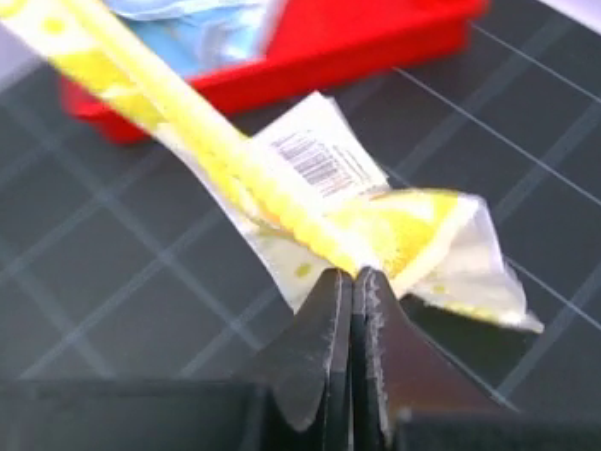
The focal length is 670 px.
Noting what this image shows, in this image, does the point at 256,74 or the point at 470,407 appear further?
the point at 256,74

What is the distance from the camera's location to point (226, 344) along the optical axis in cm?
61.5

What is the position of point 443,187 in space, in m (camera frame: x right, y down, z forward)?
(0.144, -0.039, 0.662)

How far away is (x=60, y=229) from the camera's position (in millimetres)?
703

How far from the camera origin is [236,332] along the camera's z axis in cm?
61.9

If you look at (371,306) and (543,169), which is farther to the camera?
(543,169)

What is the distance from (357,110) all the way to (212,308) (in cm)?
26.4

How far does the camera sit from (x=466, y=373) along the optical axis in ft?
1.863

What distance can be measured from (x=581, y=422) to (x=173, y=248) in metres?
0.654

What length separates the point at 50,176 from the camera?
739 millimetres

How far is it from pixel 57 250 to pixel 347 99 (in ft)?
1.109

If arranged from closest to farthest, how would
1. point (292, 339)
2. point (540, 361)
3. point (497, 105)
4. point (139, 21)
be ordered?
1. point (292, 339)
2. point (540, 361)
3. point (497, 105)
4. point (139, 21)

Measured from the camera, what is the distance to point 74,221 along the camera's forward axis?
0.705 metres

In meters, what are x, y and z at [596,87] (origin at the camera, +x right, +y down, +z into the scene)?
(0.323, -0.150, 0.695)

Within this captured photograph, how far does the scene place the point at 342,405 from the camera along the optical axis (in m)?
0.084

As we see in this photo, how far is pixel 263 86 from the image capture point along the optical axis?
2.317 ft

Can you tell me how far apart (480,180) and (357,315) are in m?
0.577

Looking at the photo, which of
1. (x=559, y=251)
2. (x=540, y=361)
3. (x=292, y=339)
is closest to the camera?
(x=292, y=339)

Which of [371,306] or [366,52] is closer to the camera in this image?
[371,306]

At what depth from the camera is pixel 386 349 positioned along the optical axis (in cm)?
9.5

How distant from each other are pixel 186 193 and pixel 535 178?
0.355m

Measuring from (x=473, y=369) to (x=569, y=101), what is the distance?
318mm

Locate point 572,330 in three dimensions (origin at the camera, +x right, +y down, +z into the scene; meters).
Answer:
(0.240, 0.093, 0.572)
